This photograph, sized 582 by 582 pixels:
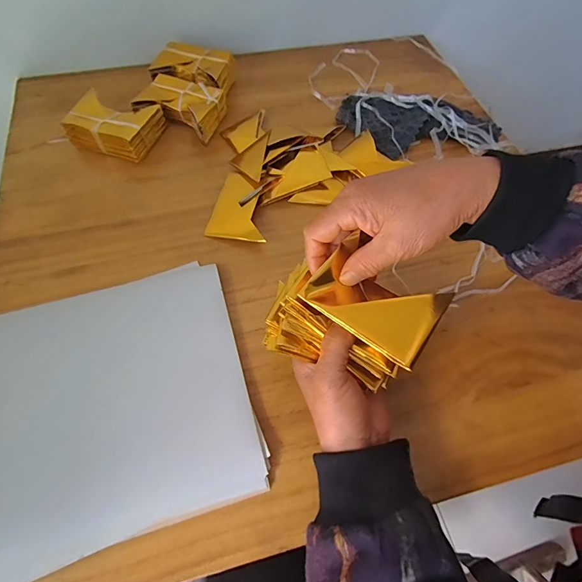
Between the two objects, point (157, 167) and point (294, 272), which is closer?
point (294, 272)

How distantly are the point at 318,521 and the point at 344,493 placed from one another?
29 millimetres

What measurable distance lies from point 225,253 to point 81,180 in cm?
21.7

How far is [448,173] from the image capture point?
0.770 ft

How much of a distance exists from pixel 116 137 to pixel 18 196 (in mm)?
136

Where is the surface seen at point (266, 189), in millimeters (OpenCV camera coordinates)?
(-30, -122, 445)

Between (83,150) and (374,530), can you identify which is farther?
(83,150)

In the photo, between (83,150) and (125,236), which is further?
(83,150)

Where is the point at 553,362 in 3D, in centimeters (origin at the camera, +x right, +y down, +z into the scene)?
(25.6, 7.0, 36.5)

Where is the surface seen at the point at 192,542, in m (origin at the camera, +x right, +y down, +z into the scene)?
(-0.076, 0.193, 0.286)

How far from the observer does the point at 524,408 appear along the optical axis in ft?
1.127

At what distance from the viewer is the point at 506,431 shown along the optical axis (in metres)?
0.332

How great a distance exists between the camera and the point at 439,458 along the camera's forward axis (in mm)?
323

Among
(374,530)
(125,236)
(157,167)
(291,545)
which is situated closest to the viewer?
(374,530)

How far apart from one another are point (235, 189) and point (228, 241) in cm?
6.8

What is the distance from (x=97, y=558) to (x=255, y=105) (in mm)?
546

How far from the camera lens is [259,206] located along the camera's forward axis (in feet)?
1.460

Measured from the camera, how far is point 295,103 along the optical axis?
1.798ft

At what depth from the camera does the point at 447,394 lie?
34.5 centimetres

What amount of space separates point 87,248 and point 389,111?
17.26 inches

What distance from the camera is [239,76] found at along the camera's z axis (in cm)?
56.9

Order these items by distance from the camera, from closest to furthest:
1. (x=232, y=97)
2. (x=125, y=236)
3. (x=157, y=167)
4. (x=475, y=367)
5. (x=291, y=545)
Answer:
(x=291, y=545), (x=475, y=367), (x=125, y=236), (x=157, y=167), (x=232, y=97)

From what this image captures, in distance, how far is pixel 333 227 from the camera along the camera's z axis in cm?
26.3
